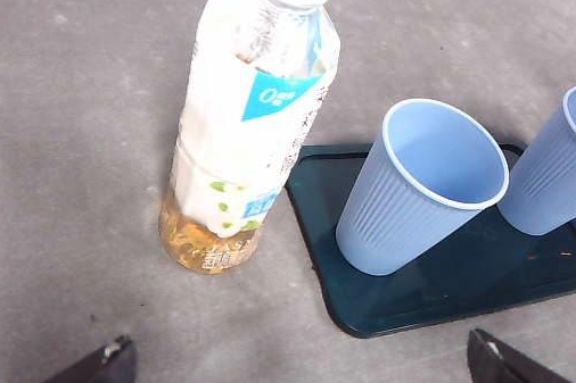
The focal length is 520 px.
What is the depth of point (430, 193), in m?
0.28
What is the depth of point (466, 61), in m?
0.56
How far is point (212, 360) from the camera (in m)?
0.31
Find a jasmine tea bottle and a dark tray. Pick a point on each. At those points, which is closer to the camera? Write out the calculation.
Jasmine tea bottle: pixel (251, 121), depth ≈ 22.2 cm
Dark tray: pixel (443, 292), depth ≈ 38.1 cm
Comparison: 22.2 < 38.1
Closer: jasmine tea bottle
